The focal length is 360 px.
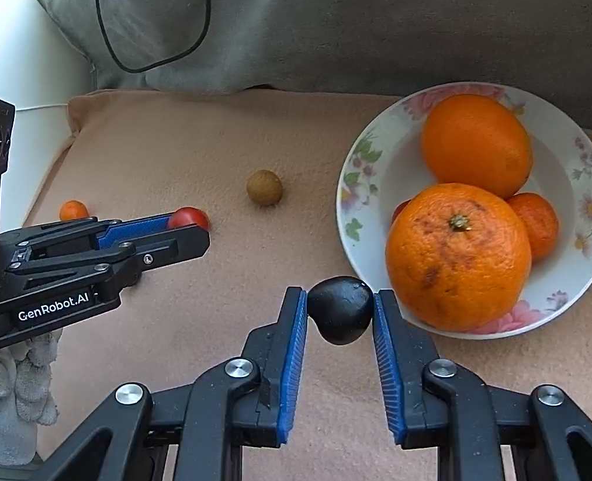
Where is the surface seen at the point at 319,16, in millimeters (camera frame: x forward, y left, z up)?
(194, -12, 140)

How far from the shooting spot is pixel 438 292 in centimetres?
14.2

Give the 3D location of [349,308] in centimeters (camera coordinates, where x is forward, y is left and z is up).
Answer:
(11.0, -1.6, -2.1)

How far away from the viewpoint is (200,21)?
0.858 feet

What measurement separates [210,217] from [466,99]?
0.21 metres

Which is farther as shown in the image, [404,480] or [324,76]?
[324,76]

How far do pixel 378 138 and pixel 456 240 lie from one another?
0.391 feet

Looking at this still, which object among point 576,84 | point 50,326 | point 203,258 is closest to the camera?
point 50,326

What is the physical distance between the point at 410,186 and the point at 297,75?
0.12 meters

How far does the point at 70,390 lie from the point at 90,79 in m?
0.43

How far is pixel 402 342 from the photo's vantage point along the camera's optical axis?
90 millimetres

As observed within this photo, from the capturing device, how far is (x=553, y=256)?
17.0 cm

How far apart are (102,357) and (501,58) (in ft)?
1.28

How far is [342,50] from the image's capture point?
21.7 cm

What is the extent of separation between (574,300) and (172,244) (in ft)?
0.69

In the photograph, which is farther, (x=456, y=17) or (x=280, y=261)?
(x=280, y=261)

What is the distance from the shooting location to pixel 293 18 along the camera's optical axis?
203 millimetres

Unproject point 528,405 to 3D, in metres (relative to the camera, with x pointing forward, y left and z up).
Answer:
(0.063, -0.051, -0.039)

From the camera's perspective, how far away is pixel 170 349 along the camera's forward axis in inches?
10.25

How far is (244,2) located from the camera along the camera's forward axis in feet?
0.74

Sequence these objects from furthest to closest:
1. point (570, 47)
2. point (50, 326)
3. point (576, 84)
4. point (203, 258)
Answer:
point (203, 258) > point (576, 84) > point (570, 47) > point (50, 326)

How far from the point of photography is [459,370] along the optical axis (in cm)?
7.5

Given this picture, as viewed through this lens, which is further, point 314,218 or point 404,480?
point 314,218
